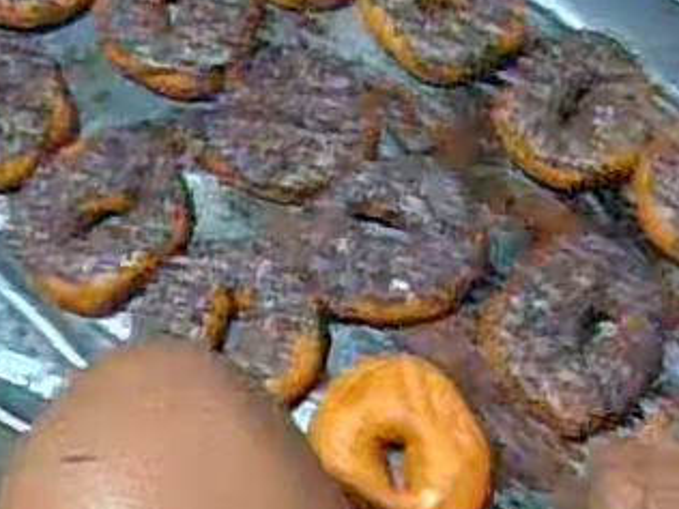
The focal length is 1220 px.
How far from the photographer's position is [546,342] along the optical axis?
65.2cm

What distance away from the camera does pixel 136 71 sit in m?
0.74

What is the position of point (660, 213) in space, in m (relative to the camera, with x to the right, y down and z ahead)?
(0.184, -0.023, 0.692)

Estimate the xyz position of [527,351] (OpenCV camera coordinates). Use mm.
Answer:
(101, 52, 654)

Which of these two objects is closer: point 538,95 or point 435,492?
point 435,492

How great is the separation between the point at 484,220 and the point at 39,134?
0.27 metres

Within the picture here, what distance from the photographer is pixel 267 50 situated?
746 mm

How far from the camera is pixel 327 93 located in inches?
28.52

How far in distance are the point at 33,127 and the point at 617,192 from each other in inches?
13.65

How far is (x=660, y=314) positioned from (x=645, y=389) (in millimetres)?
44

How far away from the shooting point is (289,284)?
0.67 meters

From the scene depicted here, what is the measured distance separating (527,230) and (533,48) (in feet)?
0.41

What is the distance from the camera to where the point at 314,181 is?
0.70m

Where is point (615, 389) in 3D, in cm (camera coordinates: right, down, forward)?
(14.9, 7.3, 65.9)

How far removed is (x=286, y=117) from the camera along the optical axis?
72.2 cm

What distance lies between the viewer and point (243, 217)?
70.0 cm

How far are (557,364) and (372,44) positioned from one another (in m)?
0.23

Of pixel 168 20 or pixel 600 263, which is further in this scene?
pixel 168 20

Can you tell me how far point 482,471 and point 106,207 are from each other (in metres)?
0.26

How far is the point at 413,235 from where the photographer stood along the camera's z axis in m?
0.69
